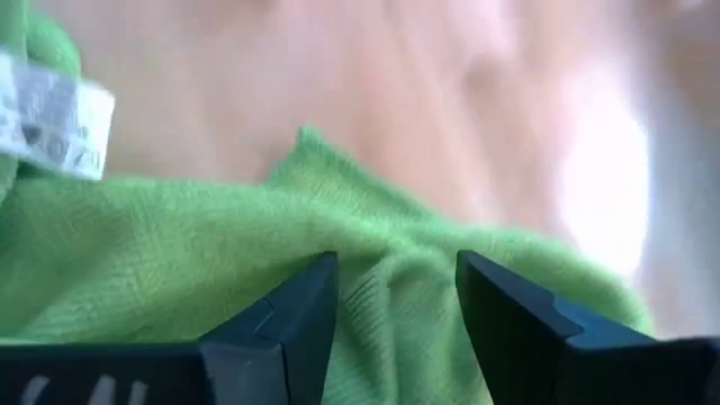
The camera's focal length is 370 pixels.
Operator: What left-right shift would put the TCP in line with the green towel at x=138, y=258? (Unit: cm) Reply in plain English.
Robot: Seen from the wrist camera, the green towel at x=138, y=258 is offset from the fingertips by 7.0 centimeters left.
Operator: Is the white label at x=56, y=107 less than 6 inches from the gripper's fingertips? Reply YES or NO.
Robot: YES
